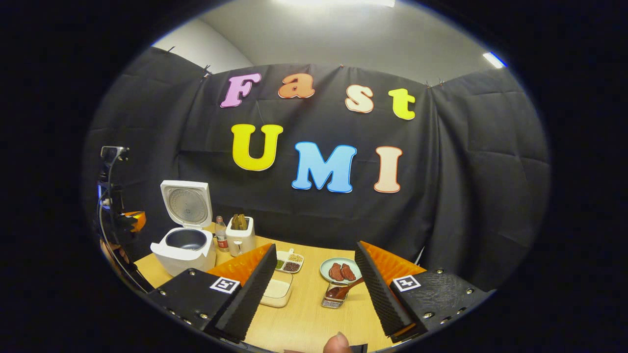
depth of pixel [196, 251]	36.7 centimetres
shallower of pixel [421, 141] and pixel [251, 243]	pixel [251, 243]
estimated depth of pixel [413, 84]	80.7 centimetres
